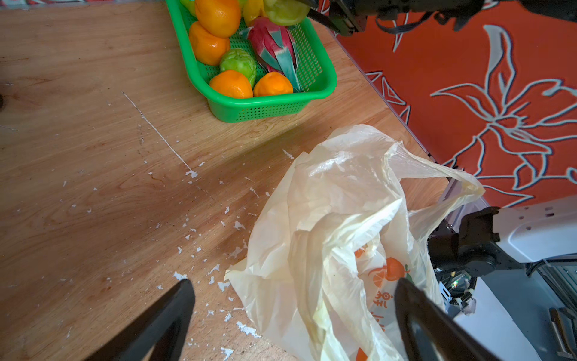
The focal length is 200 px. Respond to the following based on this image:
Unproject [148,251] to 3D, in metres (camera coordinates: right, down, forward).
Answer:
(-0.193, 0.096, 0.268)

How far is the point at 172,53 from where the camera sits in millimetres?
393

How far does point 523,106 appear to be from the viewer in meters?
0.464

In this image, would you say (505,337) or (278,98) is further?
(505,337)

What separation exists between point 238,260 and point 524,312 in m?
0.685

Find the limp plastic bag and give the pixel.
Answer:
[343, 203]

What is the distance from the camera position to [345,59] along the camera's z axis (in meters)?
0.607

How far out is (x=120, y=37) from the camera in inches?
14.41

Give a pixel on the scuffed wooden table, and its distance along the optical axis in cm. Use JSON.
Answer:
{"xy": [93, 156], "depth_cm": 28.5}

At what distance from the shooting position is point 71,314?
22.4 centimetres

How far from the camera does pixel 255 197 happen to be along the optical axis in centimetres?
34.9

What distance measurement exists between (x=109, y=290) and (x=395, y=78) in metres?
0.778

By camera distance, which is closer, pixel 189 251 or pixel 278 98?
pixel 189 251

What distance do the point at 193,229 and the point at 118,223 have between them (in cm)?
9.1

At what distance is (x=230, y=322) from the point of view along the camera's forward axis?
0.891 feet

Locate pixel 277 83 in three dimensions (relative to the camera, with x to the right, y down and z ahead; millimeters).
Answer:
(-28, -153, 368)

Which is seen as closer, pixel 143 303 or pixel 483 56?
pixel 143 303

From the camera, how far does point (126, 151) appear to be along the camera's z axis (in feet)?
0.992

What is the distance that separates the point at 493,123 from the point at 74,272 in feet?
2.772
